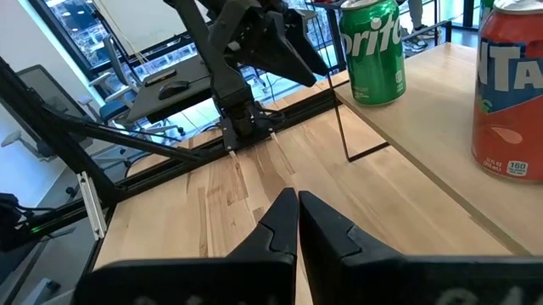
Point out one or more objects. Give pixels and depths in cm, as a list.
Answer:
- red can (509,93): 16.9 cm

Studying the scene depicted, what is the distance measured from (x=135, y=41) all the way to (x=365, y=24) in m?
3.110

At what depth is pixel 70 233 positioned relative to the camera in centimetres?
220.7

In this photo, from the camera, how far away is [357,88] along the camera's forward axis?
34.8 centimetres

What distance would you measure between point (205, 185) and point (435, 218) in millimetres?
436

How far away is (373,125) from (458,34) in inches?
127.42

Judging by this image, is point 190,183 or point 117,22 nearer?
point 190,183

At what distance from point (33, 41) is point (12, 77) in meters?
2.992

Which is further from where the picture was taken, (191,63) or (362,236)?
(191,63)

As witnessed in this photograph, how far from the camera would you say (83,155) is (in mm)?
591

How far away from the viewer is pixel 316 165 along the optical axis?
53.2 cm

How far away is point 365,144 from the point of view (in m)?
0.535

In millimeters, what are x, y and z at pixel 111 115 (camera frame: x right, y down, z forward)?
(-1585, -354, 2615)

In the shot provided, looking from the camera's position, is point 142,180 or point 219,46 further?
point 142,180

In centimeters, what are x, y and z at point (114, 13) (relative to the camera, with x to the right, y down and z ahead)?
(-157.8, -135.1, 264.8)

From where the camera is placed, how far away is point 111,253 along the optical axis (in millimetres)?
521

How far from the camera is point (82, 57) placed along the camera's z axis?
3.051 m

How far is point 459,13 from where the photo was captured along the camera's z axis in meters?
3.039
